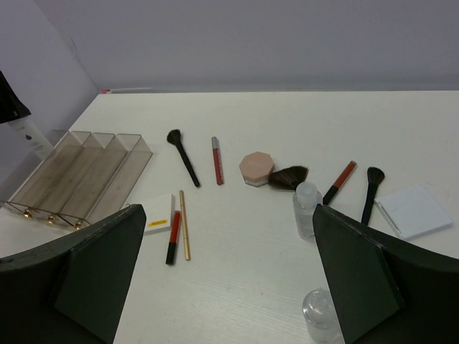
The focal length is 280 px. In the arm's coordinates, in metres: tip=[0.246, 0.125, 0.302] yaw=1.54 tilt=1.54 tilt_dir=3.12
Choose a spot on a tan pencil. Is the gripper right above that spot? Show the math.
Tan pencil: at (182, 196)
Spot straight below the gripper: (288, 325)
Error right in the picture ≈ -0.178 m
Error up in the picture ≈ 0.239 m
Picture right, in the arm's axes = (cos(yaw), sin(yaw)) = (cos(1.54), sin(1.54)) = (0.031, 1.000)
Picture up, in the arm's axes = (-sin(yaw), cos(yaw)) = (-1.000, 0.031)
Move = error right · picture right + error up · picture up = -0.178 · (0.031, 1.000) + 0.239 · (-1.000, 0.031) = (-0.245, -0.171) m
New position = tip + move = (0.246, 0.125) + (-0.245, -0.171) = (0.001, -0.046) m
Length of the move = √((-0.245)² + (-0.171)²) = 0.299 m
Lined up (within 0.02 m)? 0.299 ≥ 0.02, so no
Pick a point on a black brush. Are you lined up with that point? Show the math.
Black brush: at (375, 175)
Spot straight below the gripper: (288, 325)
Error right in the picture ≈ 0.174 m
Error up in the picture ≈ 0.217 m
Picture right, in the arm's axes = (cos(yaw), sin(yaw)) = (cos(1.54), sin(1.54)) = (0.031, 1.000)
Picture up, in the arm's axes = (-sin(yaw), cos(yaw)) = (-1.000, 0.031)
Move = error right · picture right + error up · picture up = 0.174 · (0.031, 1.000) + 0.217 · (-1.000, 0.031) = (-0.212, 0.181) m
New position = tip + move = (0.246, 0.125) + (-0.212, 0.181) = (0.034, 0.306) m
Length of the move = √((-0.212)² + 0.181²) = 0.279 m
Lined up (within 0.02 m)? 0.279 ≥ 0.02, so no
